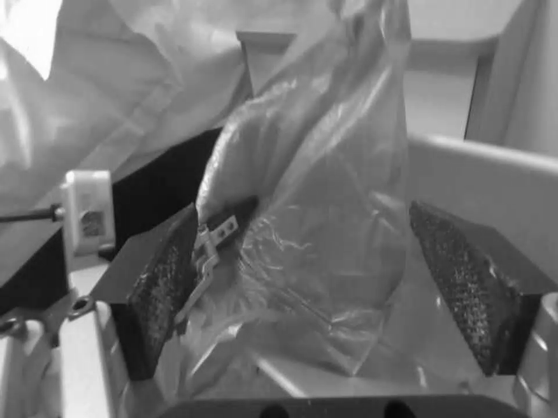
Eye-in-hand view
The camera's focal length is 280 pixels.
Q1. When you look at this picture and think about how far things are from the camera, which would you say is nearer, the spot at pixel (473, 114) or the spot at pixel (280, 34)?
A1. The spot at pixel (473, 114).

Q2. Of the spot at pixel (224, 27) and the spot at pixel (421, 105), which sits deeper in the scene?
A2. The spot at pixel (224, 27).

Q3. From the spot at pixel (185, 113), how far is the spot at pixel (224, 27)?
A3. ~15.2 centimeters.

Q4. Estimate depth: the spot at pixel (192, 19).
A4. ~49.9 centimeters.

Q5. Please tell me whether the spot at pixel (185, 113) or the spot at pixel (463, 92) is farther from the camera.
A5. The spot at pixel (185, 113).

